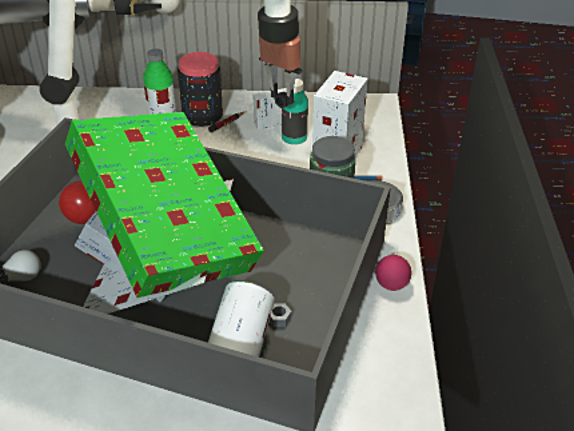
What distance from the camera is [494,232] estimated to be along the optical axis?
55.60 inches

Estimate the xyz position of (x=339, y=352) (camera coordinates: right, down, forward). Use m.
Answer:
(0.074, 0.194, 1.072)

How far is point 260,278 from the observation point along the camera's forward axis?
1.220 metres

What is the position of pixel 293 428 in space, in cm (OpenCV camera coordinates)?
(0.8, 28.4, 101.3)

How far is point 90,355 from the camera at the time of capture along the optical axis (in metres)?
1.069

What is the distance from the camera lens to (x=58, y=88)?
4.529 feet

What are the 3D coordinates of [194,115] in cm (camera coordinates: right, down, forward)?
(-18.9, -20.3, 152.9)

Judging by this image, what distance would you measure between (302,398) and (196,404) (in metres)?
0.165

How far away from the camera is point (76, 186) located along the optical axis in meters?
1.187

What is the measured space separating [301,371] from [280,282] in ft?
0.958

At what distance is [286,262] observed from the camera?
4.095 ft

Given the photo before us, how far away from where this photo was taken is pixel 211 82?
148.8cm

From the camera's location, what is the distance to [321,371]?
3.114 ft

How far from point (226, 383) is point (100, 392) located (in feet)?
0.621

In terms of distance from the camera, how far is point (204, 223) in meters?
1.076
